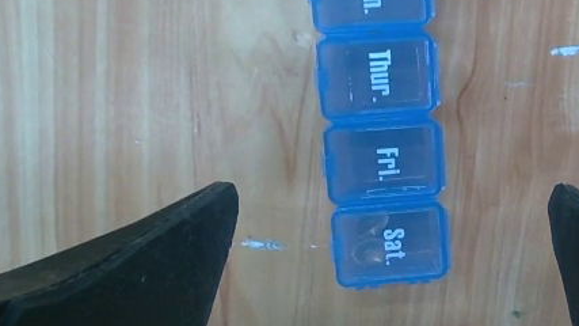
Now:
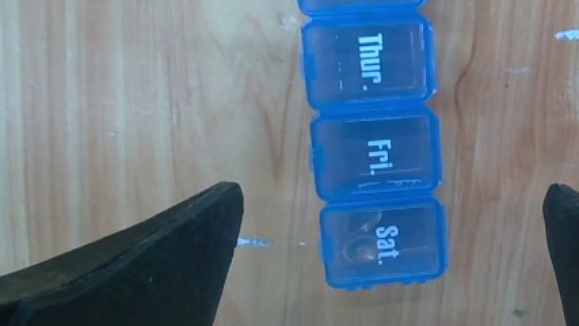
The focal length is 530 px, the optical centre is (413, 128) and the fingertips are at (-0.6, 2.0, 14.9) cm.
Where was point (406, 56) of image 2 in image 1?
[412, 70]
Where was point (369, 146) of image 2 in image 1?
[378, 154]
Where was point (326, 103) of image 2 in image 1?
[338, 114]
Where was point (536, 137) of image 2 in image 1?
[533, 147]
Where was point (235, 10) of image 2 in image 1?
[253, 27]
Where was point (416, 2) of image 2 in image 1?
[422, 20]
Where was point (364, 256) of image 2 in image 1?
[371, 258]
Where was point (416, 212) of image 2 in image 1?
[421, 216]
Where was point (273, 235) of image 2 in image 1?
[286, 238]
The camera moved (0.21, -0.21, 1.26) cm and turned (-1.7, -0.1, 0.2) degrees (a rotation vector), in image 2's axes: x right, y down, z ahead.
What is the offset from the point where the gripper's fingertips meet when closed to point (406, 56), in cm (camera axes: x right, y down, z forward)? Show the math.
In image 1: (412, 70)
Lens distortion: small
With the camera's turn undone = (412, 70) rotated by (1.7, 0.1, -0.2) degrees = (413, 54)
Disparity in x = 413 - 406 = 7 px, too small to triangulate
Estimated depth: about 16.0 cm
Right of the camera = (x - centre x) * depth / focal length = (406 - 413) * 16.0 / 530 = -0.2 cm
Down from the camera = (y - centre y) * depth / focal length = (56 - 128) * 16.0 / 530 = -2.2 cm
From the fingertips = (right, down, depth) - fingertips = (-0.2, -2.2, 16.0) - (-0.6, 2.0, 14.9) = (0.4, -4.2, 1.1) cm
Is that point where the fingertips would close? no
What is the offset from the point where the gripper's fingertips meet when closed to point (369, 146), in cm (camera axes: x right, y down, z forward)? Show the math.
In image 1: (378, 154)
Lens distortion: small
With the camera's turn undone = (378, 154) rotated by (1.7, 0.1, -0.2) degrees = (379, 138)
Disparity in x = 379 - 369 = 10 px
Pixels from centre = 379 - 413 = -34 px
Depth = (focal length * move right - pixels from centre * move ahead) / disparity = (530 * 0.21 - (-34) * 1.26) / 10 = (111.3 - (-42.84)) / 10 = 154.14 / 10 = 15.4 cm
Right of the camera = (x - centre x) * depth / focal length = (369 - 413) * 15.4 / 530 = -1.3 cm
Down from the camera = (y - centre y) * depth / focal length = (146 - 128) * 15.4 / 530 = 0.5 cm
From the fingertips = (right, down, depth) - fingertips = (-1.3, 0.5, 15.4) - (-0.6, 2.0, 14.9) = (-0.7, -1.5, 0.5) cm
Is that point where the fingertips would close? maybe
